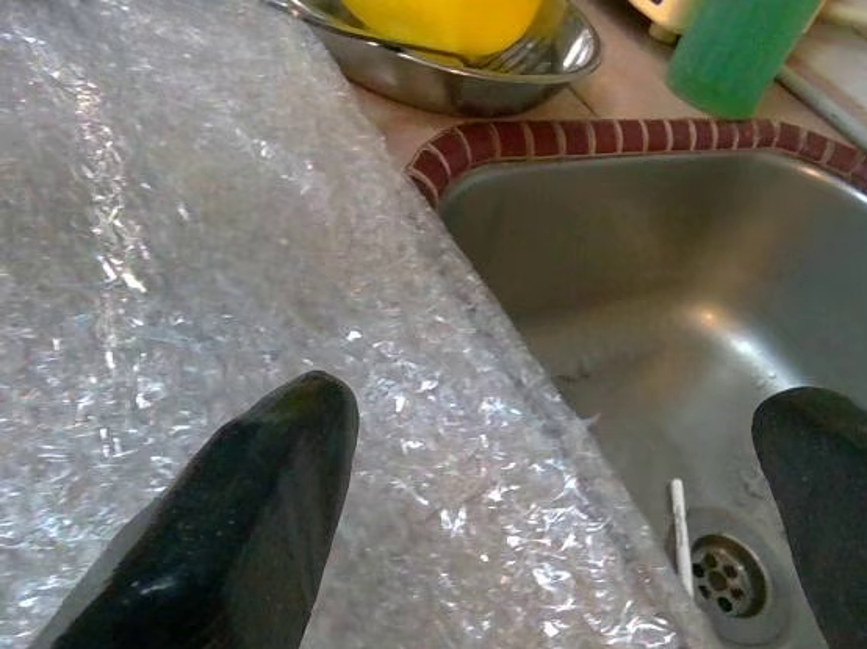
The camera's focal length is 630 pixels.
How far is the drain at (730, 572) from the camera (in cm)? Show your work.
Actual size ≈ 4.6 cm
Edge pixels: (730, 538), (730, 616)
Size in pixels = 616 - 538 = 78 px
Depth = focal length × actual size / size in pixels = 630 × 4.6 / 78 = 37.2 cm
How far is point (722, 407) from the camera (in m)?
0.438
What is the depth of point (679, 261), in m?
0.426
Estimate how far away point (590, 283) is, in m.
0.399
